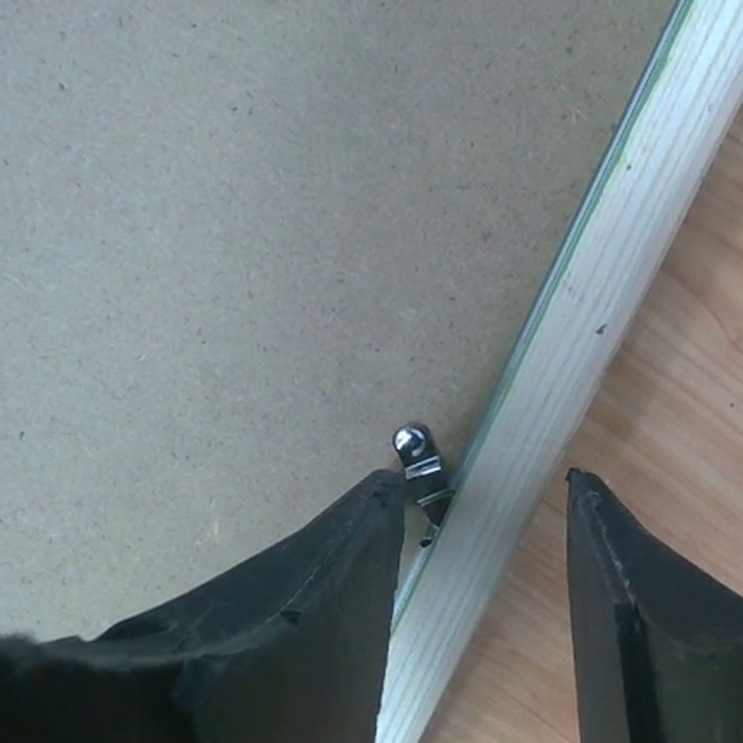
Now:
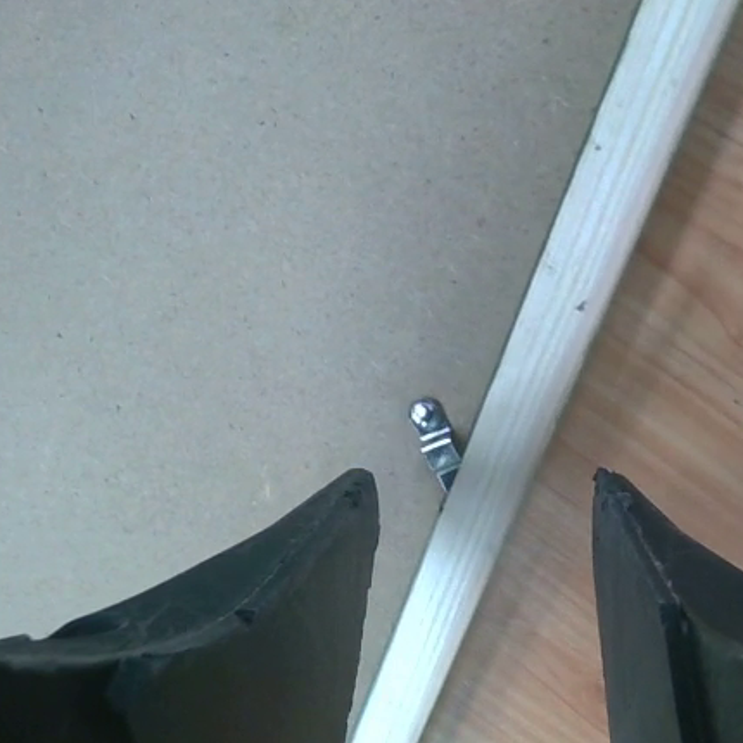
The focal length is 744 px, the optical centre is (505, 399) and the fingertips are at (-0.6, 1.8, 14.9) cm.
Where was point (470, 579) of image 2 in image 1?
[466, 609]
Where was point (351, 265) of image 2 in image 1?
[334, 275]
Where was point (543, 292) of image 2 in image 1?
[561, 314]
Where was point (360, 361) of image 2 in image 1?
[338, 383]
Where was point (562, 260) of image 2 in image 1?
[583, 281]
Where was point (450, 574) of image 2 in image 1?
[444, 603]
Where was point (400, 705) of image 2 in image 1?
[385, 738]
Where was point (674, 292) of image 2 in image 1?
[677, 296]
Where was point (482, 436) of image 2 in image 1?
[486, 462]
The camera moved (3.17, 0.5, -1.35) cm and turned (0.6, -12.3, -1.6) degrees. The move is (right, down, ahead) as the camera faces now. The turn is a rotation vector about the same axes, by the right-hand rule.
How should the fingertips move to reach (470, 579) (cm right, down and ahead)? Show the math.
In image 1: (466, 609)
Lens distortion: small
Without the rotation = (466, 609) rotated by (-0.6, 12.3, 1.6) degrees = (621, 621)
Disparity in x = 621 - 470 = 151 px
Pixels from centre = 621 - 505 = 116 px
Depth = (focal length * move right - pixels from centre * move ahead) / disparity = (744 * 3.17 - 116 * (-1.35)) / 151 = (2358.48 - (-156.6)) / 151 = 2515.08 / 151 = 16.7 cm
Right of the camera = (x - centre x) * depth / focal length = (470 - 505) * 16.7 / 744 = -0.8 cm
Down from the camera = (y - centre y) * depth / focal length = (579 - 399) * 16.7 / 744 = 4.0 cm
Offset = (right, down, depth) - fingertips = (-0.8, 4.0, 16.7) - (-0.6, 1.8, 14.9) = (-0.2, 2.2, 1.8) cm
Between the fingers? no
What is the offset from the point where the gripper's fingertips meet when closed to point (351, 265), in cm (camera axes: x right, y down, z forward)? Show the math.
In image 1: (334, 275)
Lens distortion: small
Without the rotation = (334, 275) rotated by (-0.6, 12.3, 1.6) degrees = (500, 284)
Disparity in x = 500 - 351 = 149 px
Pixels from centre = 500 - 505 = -5 px
Depth = (focal length * move right - pixels from centre * move ahead) / disparity = (744 * 3.17 - (-5) * (-1.35)) / 149 = (2358.48 - 6.75) / 149 = 2351.73 / 149 = 15.8 cm
Right of the camera = (x - centre x) * depth / focal length = (351 - 505) * 15.8 / 744 = -3.3 cm
Down from the camera = (y - centre y) * depth / focal length = (265 - 399) * 15.8 / 744 = -2.8 cm
Offset = (right, down, depth) - fingertips = (-3.3, -2.8, 15.8) - (-0.6, 1.8, 14.9) = (-2.7, -4.6, 0.9) cm
Between the fingers? no
